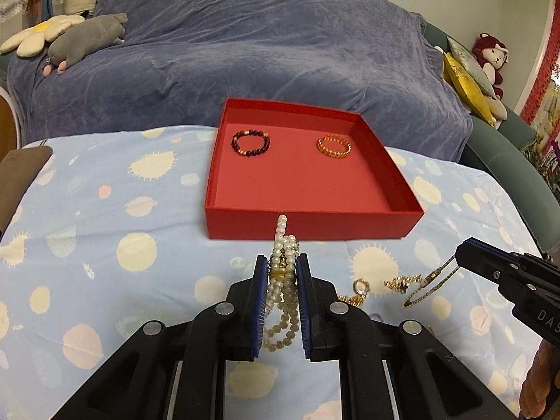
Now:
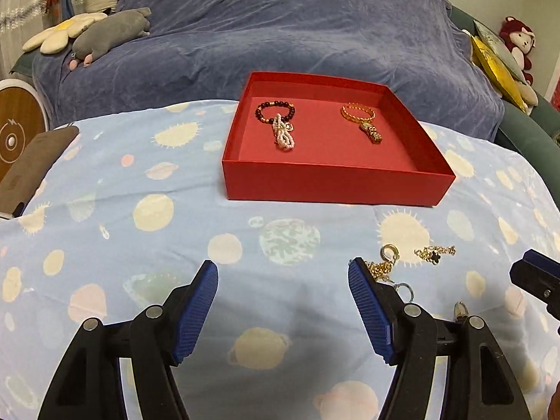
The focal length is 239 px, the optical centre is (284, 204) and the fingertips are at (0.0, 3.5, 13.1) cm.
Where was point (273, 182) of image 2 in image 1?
[253, 225]
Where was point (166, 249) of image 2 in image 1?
[153, 290]
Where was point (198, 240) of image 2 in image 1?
[184, 281]
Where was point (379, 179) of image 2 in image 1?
[352, 219]
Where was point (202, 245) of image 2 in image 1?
[188, 286]
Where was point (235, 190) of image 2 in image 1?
[216, 231]
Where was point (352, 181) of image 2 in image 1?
[326, 222]
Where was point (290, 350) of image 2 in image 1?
[278, 378]
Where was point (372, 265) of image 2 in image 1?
[346, 299]
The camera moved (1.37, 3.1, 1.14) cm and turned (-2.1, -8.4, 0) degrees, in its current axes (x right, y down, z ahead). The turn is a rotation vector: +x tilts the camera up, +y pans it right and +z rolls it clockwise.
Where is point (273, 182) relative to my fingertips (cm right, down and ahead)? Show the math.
In image 1: (253, 225)
Lens distortion: small
Without the rotation = (253, 225) rotated by (2.1, 8.4, 0) degrees = (288, 216)
Disparity in y = 216 - 182 = 34 px
Pixels from centre = 216 - 204 = 12 px
Depth = (focal length * move down - pixels from centre * move ahead) / disparity = (239 * 3.1 - 12 * 1.14) / 34 = (740.9 - 13.68) / 34 = 727.22 / 34 = 21.4 cm
Right of the camera = (x - centre x) * depth / focal length = (273 - 284) * 21.4 / 239 = -1.0 cm
Down from the camera = (y - centre y) * depth / focal length = (182 - 204) * 21.4 / 239 = -2.0 cm
From the fingertips = (right, down, depth) - fingertips = (-1.0, -2.0, 21.4) - (0.0, 3.5, 13.1) = (-1.0, -5.5, 8.3) cm
Between the fingers? no
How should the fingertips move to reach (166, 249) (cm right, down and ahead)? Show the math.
In image 1: (153, 290)
Lens distortion: too large to triangulate
Depth by eye ~ 18.7 cm
Right of the camera ~ -10.3 cm
Down from the camera ~ 3.9 cm
From the fingertips = (right, down, depth) - fingertips = (-10.3, 3.9, 18.7) - (0.0, 3.5, 13.1) = (-10.3, 0.4, 5.6) cm
Between the fingers? no
